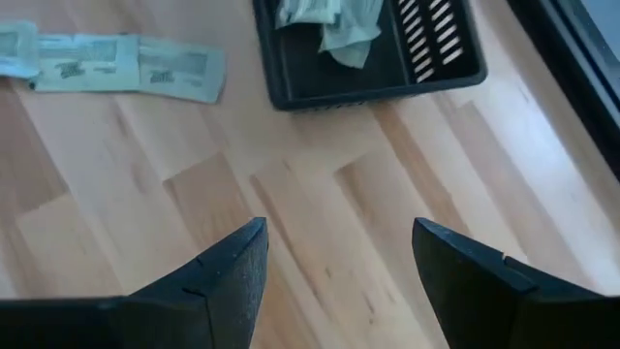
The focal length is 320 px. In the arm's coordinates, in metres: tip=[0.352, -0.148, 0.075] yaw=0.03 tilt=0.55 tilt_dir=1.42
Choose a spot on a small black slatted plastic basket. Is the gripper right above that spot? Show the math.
Small black slatted plastic basket: at (424, 59)
Where the gripper would land: (317, 230)
Gap right in the image ≈ 0.065 m
Gap up in the image ≈ 0.105 m
Image right, in the arm's axes = (cos(yaw), sin(yaw)) = (cos(0.03), sin(0.03)) = (1.000, 0.030)
Image up, in the arm's axes = (-sin(yaw), cos(yaw)) = (-0.030, 1.000)
Move = gap right × image right + gap up × image up = 0.065 × (1.000, 0.030) + 0.105 × (-0.030, 1.000) = (0.062, 0.107) m
Goal = tip + move = (0.352, -0.148) + (0.062, 0.107) = (0.414, -0.041) m
Distance to move = √(0.062² + 0.107²) = 0.124 m
Lined up (within 0.02 m)? 0.124 ≥ 0.02, so no
